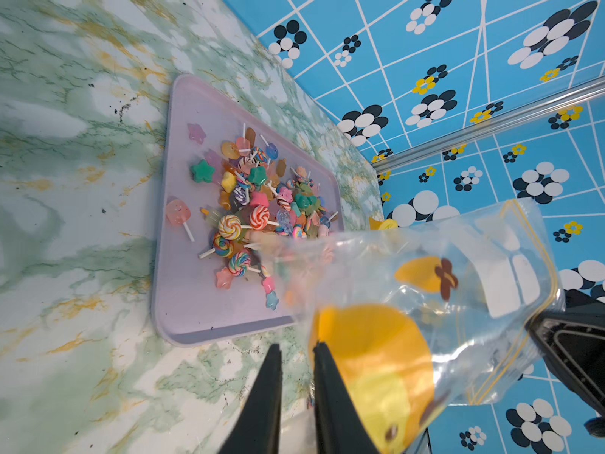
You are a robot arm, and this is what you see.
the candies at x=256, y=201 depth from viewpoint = 30 cm.
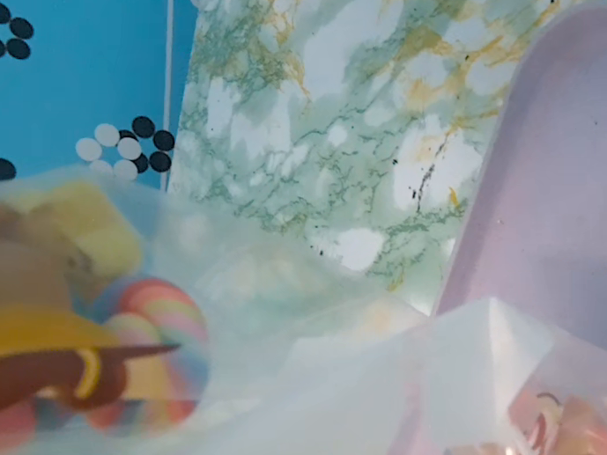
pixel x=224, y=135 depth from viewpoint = 48 cm.
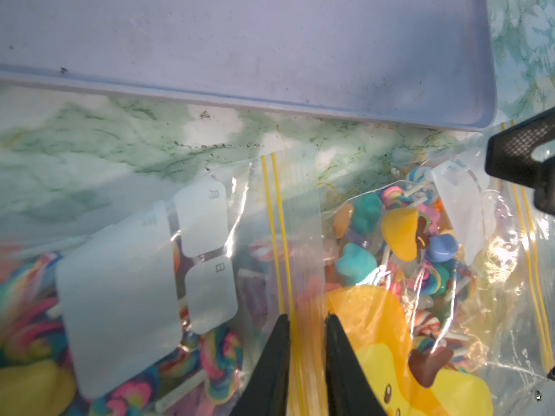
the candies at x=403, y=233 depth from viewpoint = 12 cm.
